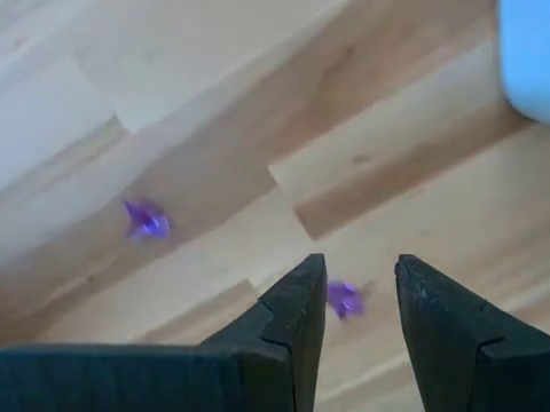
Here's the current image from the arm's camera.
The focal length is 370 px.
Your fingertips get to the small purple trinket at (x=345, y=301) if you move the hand 0 in left, 2 in down and 3 in forward.
